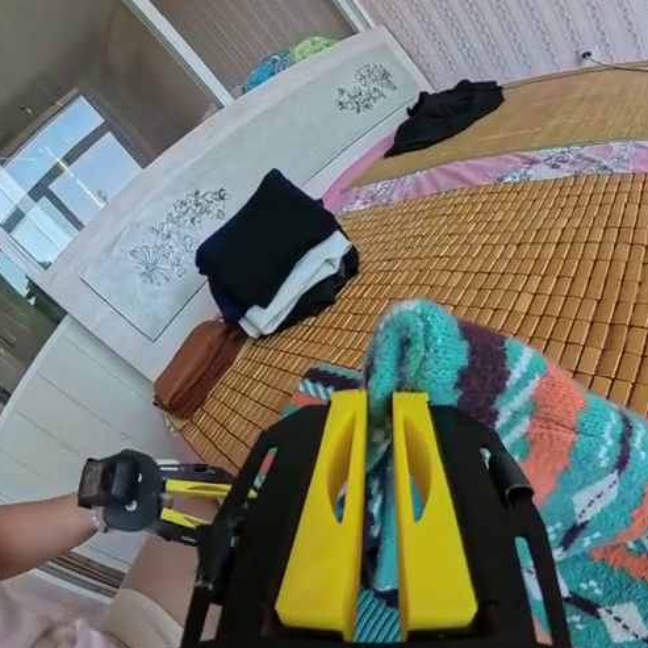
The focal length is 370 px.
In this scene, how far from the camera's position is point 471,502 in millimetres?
69

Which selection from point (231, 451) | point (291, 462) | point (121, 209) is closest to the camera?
point (291, 462)

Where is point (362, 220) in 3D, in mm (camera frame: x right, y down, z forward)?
(113, -327, 1136)

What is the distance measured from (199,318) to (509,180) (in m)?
1.107

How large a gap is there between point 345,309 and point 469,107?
1174 millimetres

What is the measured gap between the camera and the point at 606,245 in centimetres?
46.9

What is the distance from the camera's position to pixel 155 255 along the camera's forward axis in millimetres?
1274

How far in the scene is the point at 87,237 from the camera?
1.167 metres

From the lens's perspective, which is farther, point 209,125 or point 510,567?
point 209,125

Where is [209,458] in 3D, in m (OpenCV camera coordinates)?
(-0.247, 0.271, 0.721)

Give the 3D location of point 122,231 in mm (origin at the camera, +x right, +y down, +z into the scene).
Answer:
(-717, -344, 1218)

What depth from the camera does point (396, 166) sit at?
4.503ft

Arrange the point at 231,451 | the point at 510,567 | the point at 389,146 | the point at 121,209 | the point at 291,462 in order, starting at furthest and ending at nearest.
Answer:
the point at 389,146
the point at 121,209
the point at 231,451
the point at 291,462
the point at 510,567

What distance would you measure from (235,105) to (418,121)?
2.458ft

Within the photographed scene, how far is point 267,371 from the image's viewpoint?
0.820 m

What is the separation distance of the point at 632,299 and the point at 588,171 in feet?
1.378

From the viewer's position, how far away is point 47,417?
1221 millimetres

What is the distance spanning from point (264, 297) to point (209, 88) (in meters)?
1.155

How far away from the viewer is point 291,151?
4.866ft

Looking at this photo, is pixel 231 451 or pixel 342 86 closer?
pixel 231 451

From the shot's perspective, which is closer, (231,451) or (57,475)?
(231,451)

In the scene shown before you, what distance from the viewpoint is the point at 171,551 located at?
511 mm

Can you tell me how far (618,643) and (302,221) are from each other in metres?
0.866
